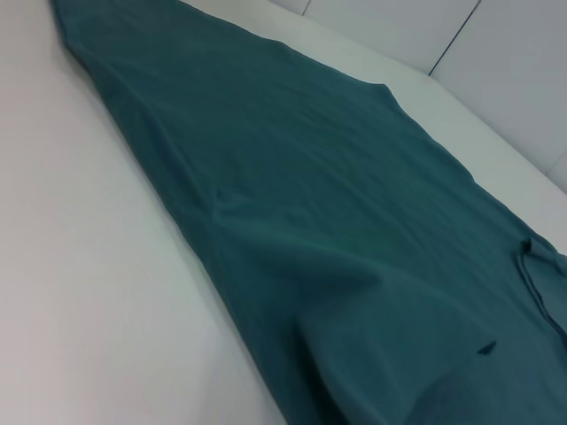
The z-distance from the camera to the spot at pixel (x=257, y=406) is 231 millimetres.
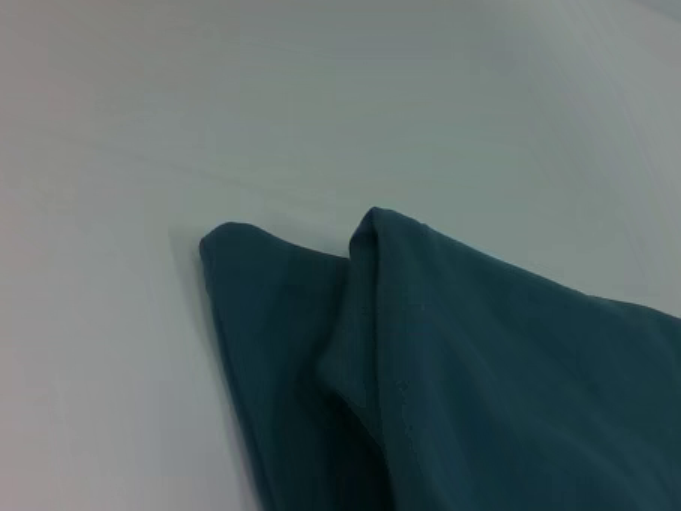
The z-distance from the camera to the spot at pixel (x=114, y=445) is 241 millimetres.
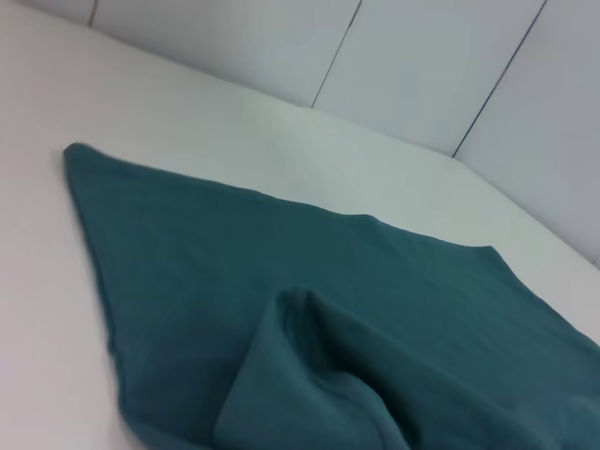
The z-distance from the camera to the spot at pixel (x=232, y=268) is 422 millimetres.
